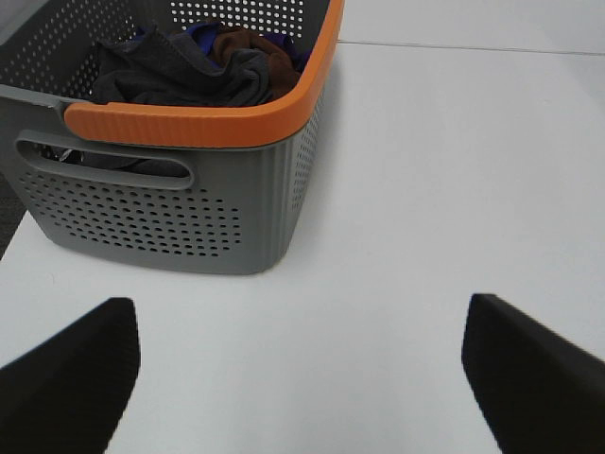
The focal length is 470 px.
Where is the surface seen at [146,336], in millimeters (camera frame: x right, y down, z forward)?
(-126, 106, 383)

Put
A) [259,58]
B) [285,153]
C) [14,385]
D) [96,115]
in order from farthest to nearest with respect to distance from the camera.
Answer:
[259,58] → [285,153] → [96,115] → [14,385]

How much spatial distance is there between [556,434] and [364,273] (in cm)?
34.9

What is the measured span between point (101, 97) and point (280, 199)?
0.203 m

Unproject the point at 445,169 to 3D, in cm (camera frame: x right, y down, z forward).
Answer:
(16.4, -4.1, 53.0)

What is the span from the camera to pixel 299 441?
1.098 ft

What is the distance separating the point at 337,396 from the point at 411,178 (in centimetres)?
25.8

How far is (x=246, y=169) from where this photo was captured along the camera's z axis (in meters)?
0.309

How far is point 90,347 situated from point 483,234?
438 mm

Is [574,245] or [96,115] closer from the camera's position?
[96,115]

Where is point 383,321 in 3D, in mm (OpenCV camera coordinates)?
(71, 98, 400)

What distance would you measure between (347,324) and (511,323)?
0.305 metres

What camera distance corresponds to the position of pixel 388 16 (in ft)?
2.531

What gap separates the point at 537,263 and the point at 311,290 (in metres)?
0.219

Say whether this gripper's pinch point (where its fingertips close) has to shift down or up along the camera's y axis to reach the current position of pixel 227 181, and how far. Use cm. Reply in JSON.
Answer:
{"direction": "up", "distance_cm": 4.9}

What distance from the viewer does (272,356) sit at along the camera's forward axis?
1.231 feet

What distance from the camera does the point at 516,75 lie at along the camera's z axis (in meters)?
0.669

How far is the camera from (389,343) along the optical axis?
0.387 m

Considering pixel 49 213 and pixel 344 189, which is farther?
pixel 344 189

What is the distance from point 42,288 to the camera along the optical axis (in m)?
0.408

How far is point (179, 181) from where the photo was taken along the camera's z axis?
32.1cm

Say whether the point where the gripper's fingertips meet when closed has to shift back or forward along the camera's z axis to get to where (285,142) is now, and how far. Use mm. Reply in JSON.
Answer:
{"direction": "forward", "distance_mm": 185}

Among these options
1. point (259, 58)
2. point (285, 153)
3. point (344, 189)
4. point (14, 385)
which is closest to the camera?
point (14, 385)

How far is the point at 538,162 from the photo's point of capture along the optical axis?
21.46 inches

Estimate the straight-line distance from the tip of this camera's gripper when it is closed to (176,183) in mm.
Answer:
222

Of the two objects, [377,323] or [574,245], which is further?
[574,245]

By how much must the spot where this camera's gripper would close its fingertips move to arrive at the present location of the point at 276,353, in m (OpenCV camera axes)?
(-0.020, 0.087, 0.256)
